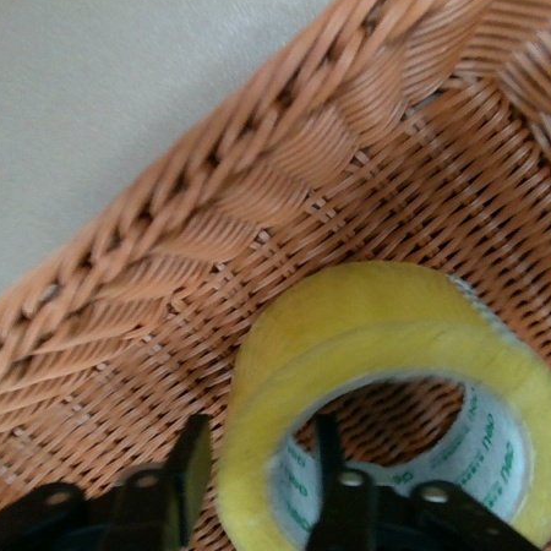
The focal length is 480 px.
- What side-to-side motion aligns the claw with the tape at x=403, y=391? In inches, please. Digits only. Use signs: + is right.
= 2.2
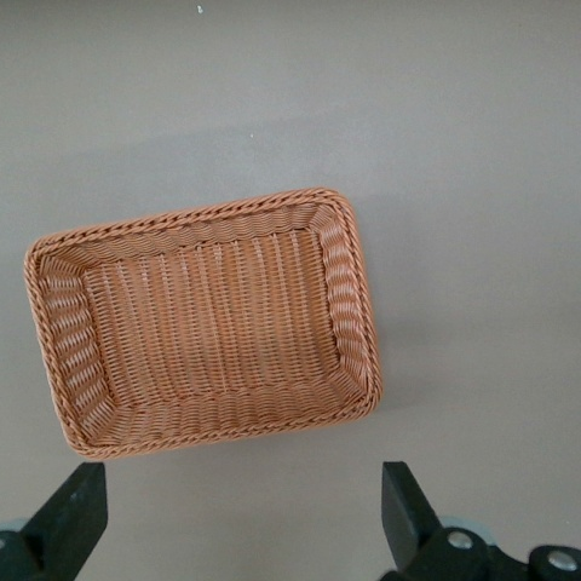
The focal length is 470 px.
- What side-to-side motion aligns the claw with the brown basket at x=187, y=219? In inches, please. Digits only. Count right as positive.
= -3.1
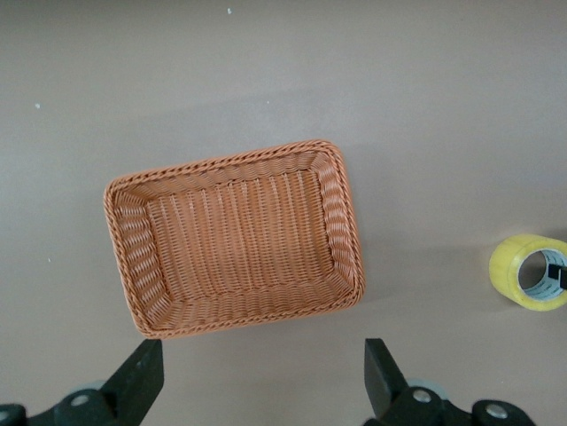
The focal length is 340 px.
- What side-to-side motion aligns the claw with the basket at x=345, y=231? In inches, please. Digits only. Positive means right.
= 3.7
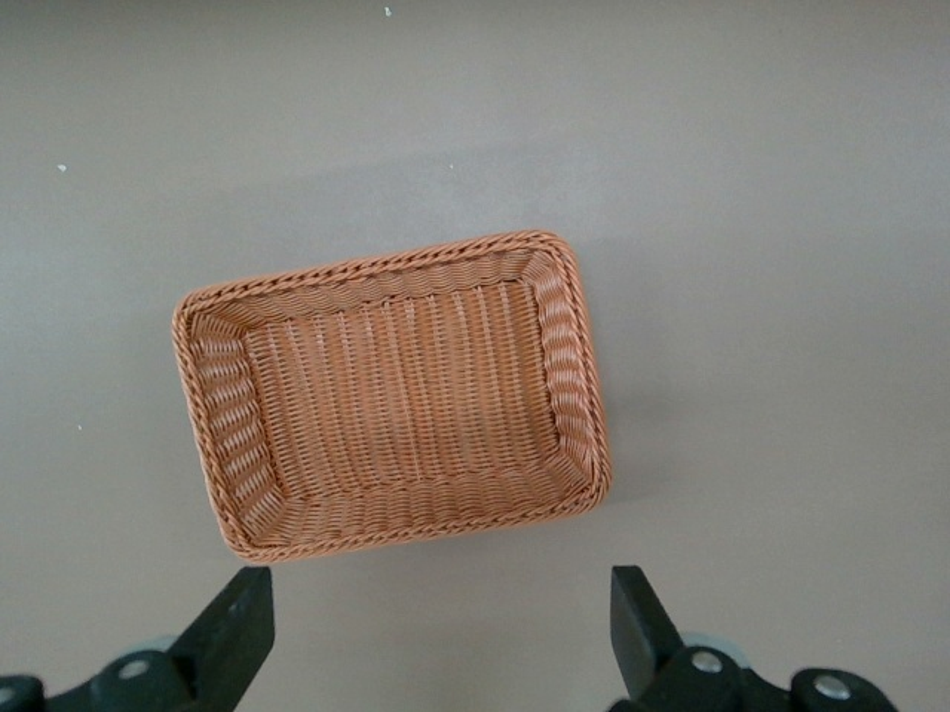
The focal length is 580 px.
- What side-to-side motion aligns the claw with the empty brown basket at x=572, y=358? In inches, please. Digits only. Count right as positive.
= 3.5
